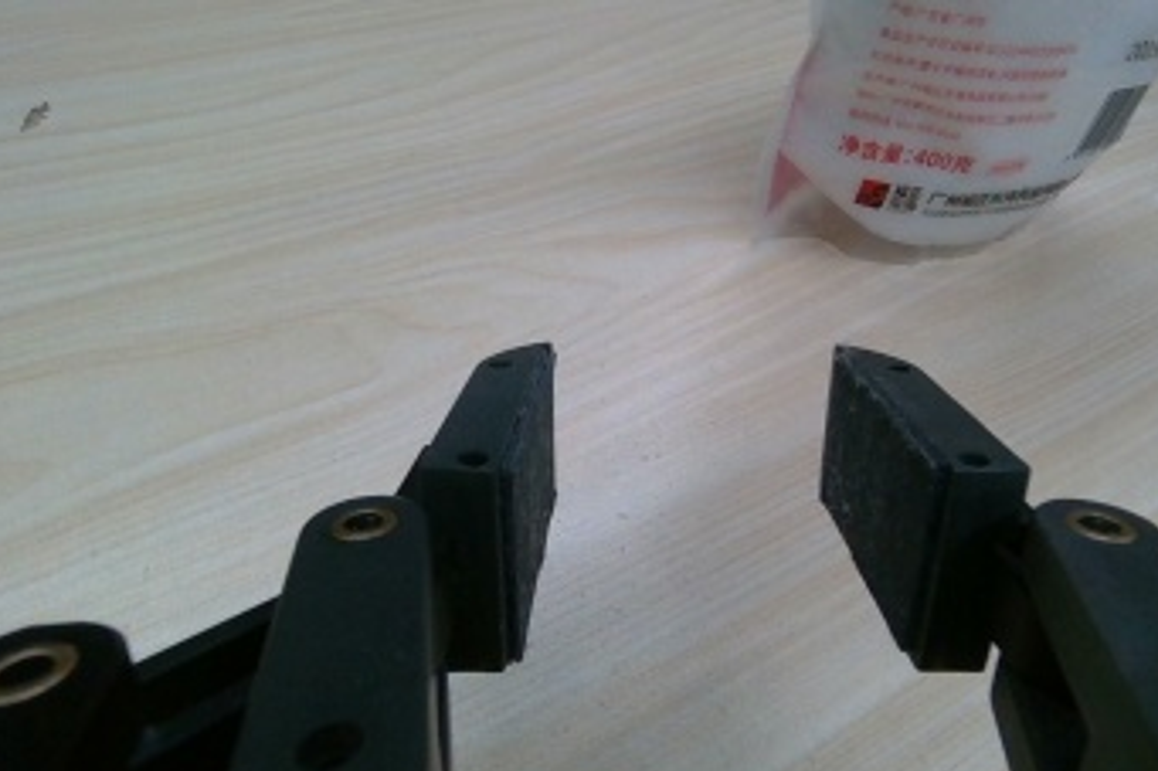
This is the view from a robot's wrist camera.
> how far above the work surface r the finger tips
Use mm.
Approx. 65 millimeters
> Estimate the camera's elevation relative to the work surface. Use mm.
Approx. 147 millimeters
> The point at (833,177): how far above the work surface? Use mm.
Approx. 26 millimeters
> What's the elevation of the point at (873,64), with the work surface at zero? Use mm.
Approx. 59 millimeters
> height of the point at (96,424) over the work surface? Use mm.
Approx. 0 millimeters
